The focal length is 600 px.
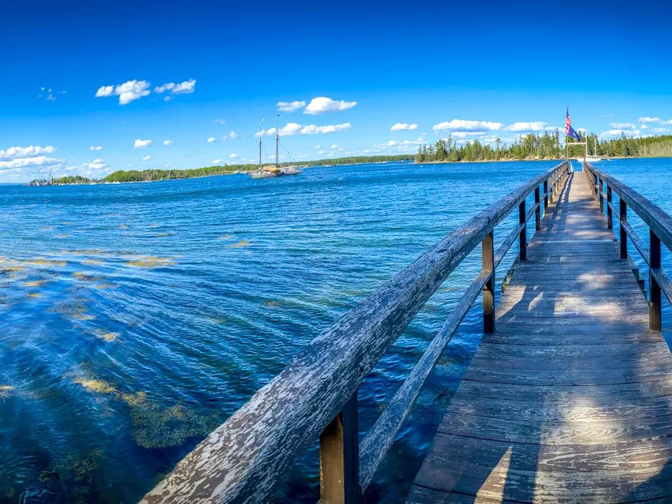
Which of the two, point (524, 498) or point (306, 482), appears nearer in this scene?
point (524, 498)

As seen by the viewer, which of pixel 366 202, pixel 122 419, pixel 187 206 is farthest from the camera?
pixel 187 206

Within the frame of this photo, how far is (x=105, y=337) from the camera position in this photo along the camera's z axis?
836cm

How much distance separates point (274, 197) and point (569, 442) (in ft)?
168

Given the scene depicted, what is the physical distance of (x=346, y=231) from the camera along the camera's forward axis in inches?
818

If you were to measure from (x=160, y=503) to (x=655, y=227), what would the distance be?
13.8ft

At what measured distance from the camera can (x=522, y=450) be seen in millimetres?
2919

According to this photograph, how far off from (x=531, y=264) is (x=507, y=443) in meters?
5.14

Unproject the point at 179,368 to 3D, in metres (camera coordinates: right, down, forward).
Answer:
(-1.84, 1.37, 6.96)

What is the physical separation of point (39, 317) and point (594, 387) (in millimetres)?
8743

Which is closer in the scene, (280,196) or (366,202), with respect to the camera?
(366,202)

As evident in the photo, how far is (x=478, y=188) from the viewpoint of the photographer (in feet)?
179

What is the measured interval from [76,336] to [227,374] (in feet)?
9.91

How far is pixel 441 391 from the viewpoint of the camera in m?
5.53

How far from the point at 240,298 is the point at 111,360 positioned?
3290 mm

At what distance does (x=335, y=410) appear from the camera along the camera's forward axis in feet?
4.97

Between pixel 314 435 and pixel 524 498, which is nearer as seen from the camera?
pixel 314 435

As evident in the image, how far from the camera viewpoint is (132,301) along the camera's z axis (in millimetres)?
10550

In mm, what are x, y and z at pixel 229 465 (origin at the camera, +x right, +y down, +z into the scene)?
(-199, 397, 1111)

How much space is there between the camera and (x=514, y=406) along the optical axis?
134 inches

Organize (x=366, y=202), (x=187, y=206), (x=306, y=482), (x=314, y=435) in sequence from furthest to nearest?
(x=187, y=206) > (x=366, y=202) > (x=306, y=482) > (x=314, y=435)

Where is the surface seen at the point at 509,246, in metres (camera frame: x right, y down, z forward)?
(1.85, -0.06, 6.57)

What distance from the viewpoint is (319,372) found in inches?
58.2
